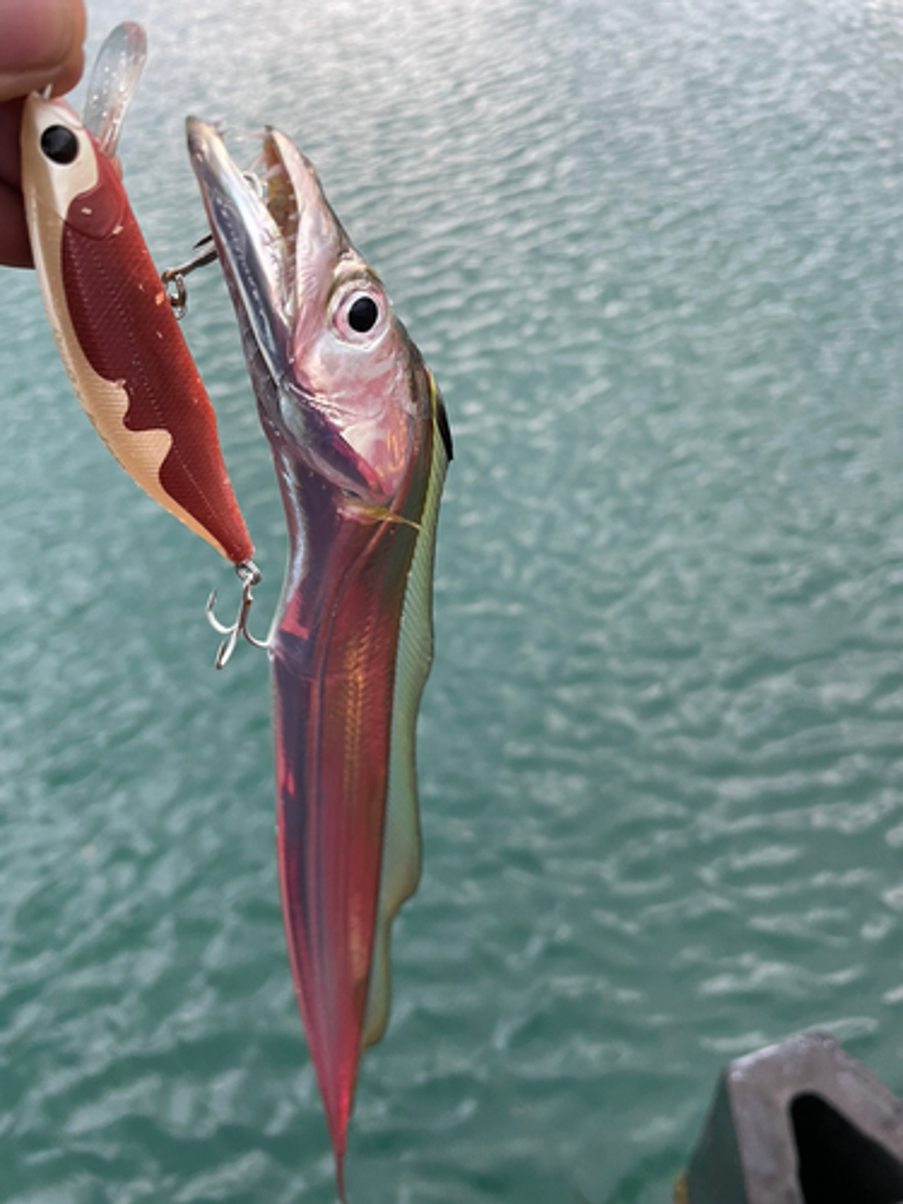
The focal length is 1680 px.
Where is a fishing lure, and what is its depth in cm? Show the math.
Location: (124, 307)
Edge pixels: (56, 99), (229, 629)
Apparent span = sqrt((229 - 56)^2 + (629 - 99)^2) = 558 px
Real span: about 9.2 cm
Depth = focal length * real span / apparent span = 1680 * 9.2 / 558 = 27.7 cm
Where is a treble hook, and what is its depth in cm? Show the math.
Location: (244, 610)
Edge pixels: (222, 668), (249, 562)
Apparent span = sqrt((249 - 222)^2 + (668 - 562)^2) = 109 px
Real span: about 2.0 cm
Depth = focal length * real span / apparent span = 1680 * 2.0 / 109 = 30.8 cm
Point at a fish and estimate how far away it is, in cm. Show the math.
Location: (333, 581)
Edge pixels: (275, 128), (343, 1197)
Apparent span = sqrt((343 - 275)^2 + (1197 - 128)^2) = 1071 px
Real span: about 18.1 cm
Depth = focal length * real span / apparent span = 1680 * 18.1 / 1071 = 28.4 cm
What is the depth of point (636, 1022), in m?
0.409
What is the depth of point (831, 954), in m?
0.419
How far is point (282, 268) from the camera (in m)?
0.258
